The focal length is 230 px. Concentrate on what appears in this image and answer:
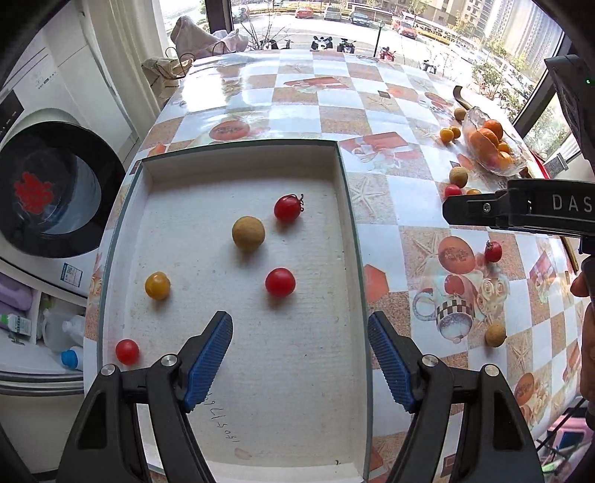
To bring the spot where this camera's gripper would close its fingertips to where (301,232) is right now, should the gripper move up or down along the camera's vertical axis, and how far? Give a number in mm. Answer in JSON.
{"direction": "up", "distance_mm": 53}

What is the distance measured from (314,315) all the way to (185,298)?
0.351 feet

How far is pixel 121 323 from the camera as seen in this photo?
0.16 metres

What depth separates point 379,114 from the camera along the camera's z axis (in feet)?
0.90

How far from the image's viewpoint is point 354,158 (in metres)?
0.24

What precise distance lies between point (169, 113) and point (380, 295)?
1.299ft

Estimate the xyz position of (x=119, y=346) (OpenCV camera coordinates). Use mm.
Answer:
(-151, 77, 136)

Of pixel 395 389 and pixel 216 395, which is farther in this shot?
pixel 216 395

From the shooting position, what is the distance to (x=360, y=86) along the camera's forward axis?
30.6cm

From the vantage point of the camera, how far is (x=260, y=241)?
0.572ft

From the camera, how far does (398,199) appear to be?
0.22m

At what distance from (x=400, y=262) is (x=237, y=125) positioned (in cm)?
25.4

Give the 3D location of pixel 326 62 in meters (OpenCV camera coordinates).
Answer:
(0.052, -0.377, 0.334)

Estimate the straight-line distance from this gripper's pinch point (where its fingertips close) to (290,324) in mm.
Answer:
43

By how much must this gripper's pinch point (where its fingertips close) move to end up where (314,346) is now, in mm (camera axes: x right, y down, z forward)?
(11, 35, 32)

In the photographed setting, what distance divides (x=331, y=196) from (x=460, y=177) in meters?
0.16

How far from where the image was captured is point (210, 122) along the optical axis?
0.26 meters

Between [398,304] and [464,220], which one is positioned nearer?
[464,220]

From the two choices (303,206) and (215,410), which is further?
(303,206)

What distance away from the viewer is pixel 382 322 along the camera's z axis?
0.10 metres

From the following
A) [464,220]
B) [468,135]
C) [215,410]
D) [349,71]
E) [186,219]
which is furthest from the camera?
[349,71]

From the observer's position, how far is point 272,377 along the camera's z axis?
153 mm

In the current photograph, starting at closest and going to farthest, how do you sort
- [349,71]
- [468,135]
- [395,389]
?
[395,389], [468,135], [349,71]

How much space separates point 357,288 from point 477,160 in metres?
0.29

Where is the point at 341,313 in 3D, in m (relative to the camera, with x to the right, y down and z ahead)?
(0.033, 0.046, 0.173)

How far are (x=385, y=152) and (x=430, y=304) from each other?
0.18 metres

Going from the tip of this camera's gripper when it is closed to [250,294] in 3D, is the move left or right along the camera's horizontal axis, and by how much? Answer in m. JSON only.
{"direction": "left", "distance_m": 0.038}
